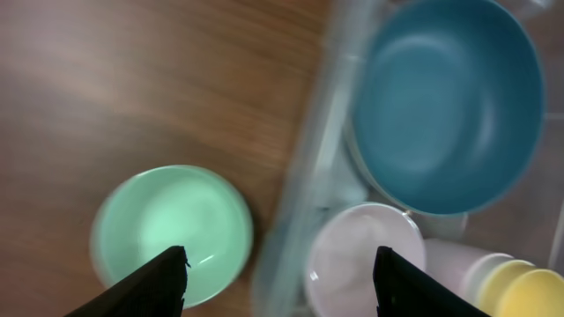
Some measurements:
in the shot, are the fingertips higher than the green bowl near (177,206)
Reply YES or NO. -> NO
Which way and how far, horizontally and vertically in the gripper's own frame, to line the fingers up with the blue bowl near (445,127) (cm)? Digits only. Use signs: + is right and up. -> (17.6, -3.2)
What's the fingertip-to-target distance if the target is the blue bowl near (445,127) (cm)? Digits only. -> 28.5
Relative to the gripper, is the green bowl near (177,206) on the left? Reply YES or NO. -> YES
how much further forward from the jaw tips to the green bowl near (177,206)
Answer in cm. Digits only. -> 15.5
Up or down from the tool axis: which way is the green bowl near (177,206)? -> down
